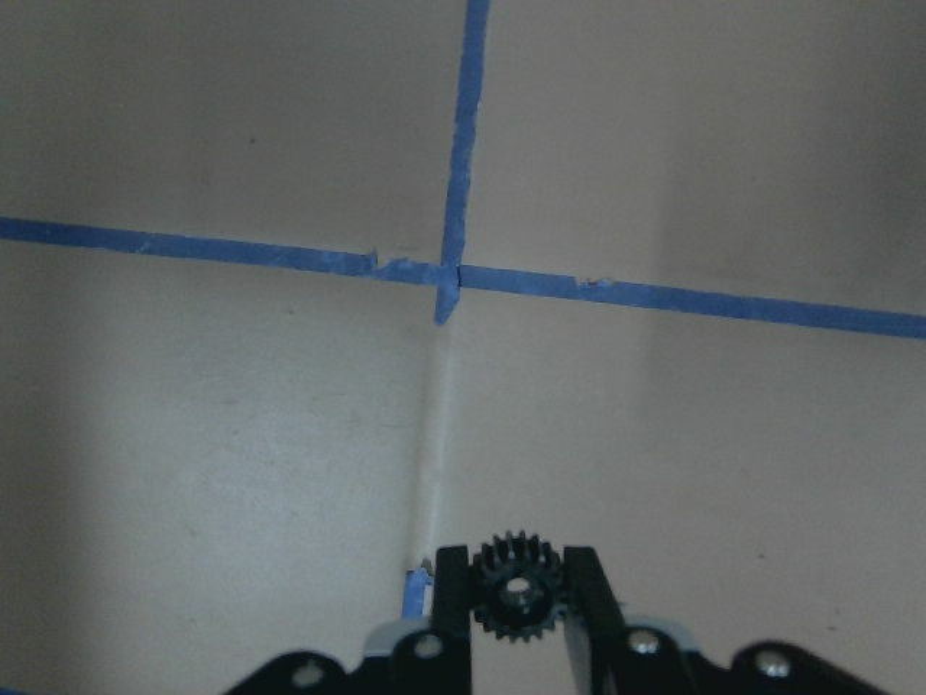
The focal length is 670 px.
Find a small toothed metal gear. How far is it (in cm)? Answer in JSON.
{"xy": [518, 571], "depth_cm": 15.8}
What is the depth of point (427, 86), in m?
0.289
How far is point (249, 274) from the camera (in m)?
0.306
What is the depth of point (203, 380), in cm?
31.4
